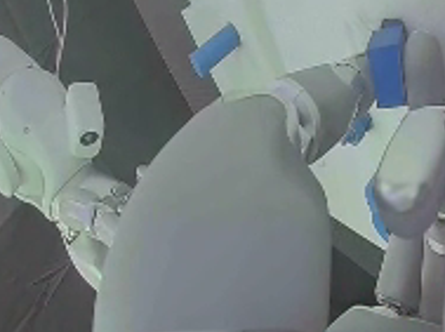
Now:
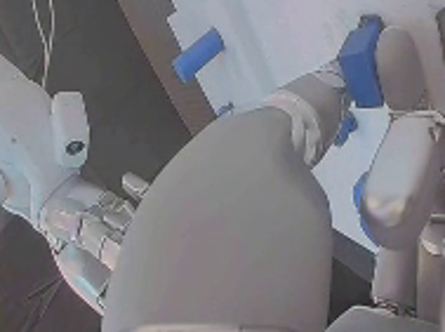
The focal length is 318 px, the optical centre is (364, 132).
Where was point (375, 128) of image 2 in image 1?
[390, 125]
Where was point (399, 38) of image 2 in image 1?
[426, 43]
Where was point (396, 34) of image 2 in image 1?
[424, 38]
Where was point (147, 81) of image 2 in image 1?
[157, 73]
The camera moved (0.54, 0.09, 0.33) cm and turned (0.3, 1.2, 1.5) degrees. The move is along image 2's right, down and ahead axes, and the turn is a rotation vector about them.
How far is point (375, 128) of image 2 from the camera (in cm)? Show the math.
Match in image 1: (390, 125)
Lens distortion: small
Without the rotation = (390, 125) rotated by (-0.3, -1.2, -1.5) degrees = (383, 126)
Shift in x = 383 − 375 = 8 px, too small to triangulate
Estimated depth ≈ 17.9 cm
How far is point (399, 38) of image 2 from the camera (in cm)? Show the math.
Match in image 1: (426, 43)
Lens distortion: too large to triangulate
Estimated depth ≈ 11.0 cm
